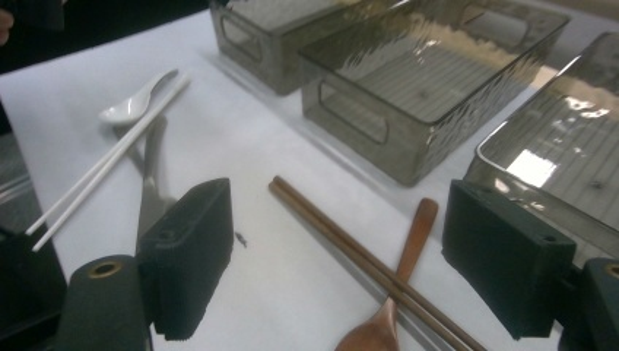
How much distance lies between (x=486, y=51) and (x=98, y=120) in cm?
48.9

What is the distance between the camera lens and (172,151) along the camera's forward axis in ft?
1.08

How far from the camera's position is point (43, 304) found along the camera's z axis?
0.783 ft

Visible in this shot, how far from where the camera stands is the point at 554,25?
347mm

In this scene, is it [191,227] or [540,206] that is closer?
[191,227]

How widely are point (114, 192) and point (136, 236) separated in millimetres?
60

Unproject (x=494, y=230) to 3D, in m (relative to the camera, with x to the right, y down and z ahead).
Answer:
(0.045, 0.013, 0.077)

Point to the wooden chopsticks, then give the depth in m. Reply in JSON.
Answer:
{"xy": [332, 233], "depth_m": 0.255}

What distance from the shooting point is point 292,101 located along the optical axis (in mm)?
376

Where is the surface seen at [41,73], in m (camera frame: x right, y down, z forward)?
(-0.362, -0.138, 0.426)

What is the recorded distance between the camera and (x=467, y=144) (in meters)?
0.32

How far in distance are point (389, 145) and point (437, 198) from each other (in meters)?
0.07

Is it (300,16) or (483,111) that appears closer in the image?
(483,111)

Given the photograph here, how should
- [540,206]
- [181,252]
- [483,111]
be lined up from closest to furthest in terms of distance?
[181,252], [540,206], [483,111]

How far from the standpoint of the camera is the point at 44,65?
1.445 feet

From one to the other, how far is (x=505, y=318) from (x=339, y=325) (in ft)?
0.52

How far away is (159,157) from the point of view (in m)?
0.32

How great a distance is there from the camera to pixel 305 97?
0.33 metres
